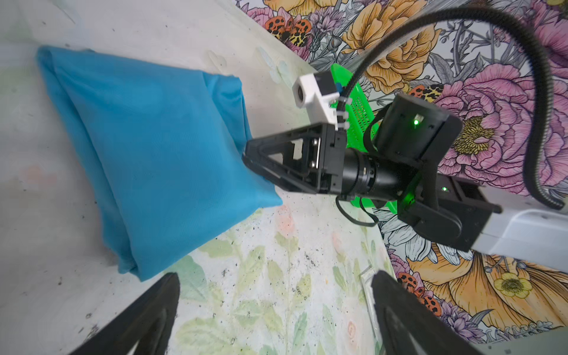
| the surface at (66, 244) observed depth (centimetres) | 13.4 |
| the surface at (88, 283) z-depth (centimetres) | 13.5 |
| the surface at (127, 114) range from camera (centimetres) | 17.8 |
